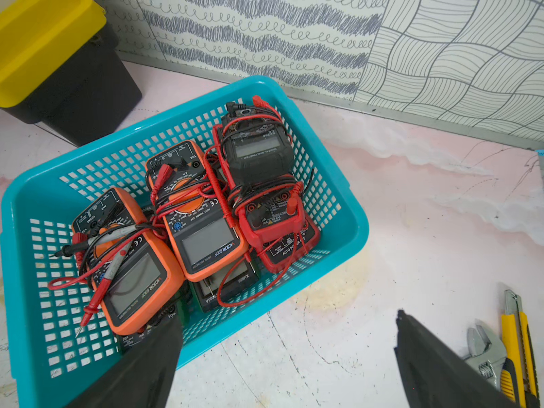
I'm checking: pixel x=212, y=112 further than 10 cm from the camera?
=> yes
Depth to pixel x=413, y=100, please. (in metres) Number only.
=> 0.411
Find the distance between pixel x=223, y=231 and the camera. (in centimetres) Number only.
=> 28.1
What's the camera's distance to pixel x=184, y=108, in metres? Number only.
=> 0.308
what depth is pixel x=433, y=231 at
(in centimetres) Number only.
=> 34.3
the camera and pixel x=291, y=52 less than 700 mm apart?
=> yes
